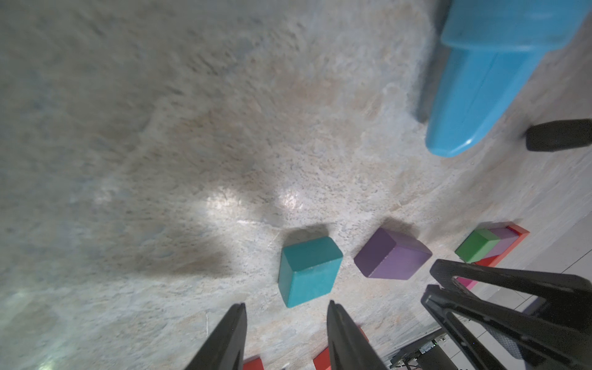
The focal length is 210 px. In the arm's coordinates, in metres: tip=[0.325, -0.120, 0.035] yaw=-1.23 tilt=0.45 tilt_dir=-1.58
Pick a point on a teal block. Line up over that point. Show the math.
Teal block: pixel (311, 260)
Where the gripper would land: (270, 269)
Error right in the picture ≈ 0.017 m
Error up in the picture ≈ 0.013 m
Picture right, in the arm's axes = (cos(yaw), sin(yaw)) = (cos(-1.23), sin(-1.23)) = (0.334, -0.942)
Picture up, in the arm's axes = (-sin(yaw), cos(yaw)) = (0.942, 0.334)
Move = error right · picture right + error up · picture up = 0.017 · (0.334, -0.942) + 0.013 · (0.942, 0.334) = (0.018, -0.012) m
Goal = tip + move = (0.325, -0.120) + (0.018, -0.012) = (0.343, -0.132) m
Distance to move = √(0.018² + (-0.012)²) = 0.022 m
Lined up already (within 0.02 m)? 0.022 ≥ 0.02, so no
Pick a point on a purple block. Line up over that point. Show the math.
Purple block: pixel (393, 255)
Where the gripper would land: (270, 269)
Error right in the picture ≈ 0.075 m
Error up in the picture ≈ -0.007 m (as if seen from straight overhead; perspective puts the point's pixel above the landing spot)
Picture right, in the arm's axes = (cos(yaw), sin(yaw)) = (cos(-1.23), sin(-1.23)) = (0.334, -0.942)
Picture up, in the arm's axes = (-sin(yaw), cos(yaw)) = (0.942, 0.334)
Move = error right · picture right + error up · picture up = 0.075 · (0.334, -0.942) + (-0.007) · (0.942, 0.334) = (0.018, -0.073) m
Goal = tip + move = (0.325, -0.120) + (0.018, -0.073) = (0.343, -0.193) m
Distance to move = √(0.018² + (-0.073)²) = 0.075 m
Lined up already (within 0.02 m)? 0.075 ≥ 0.02, so no
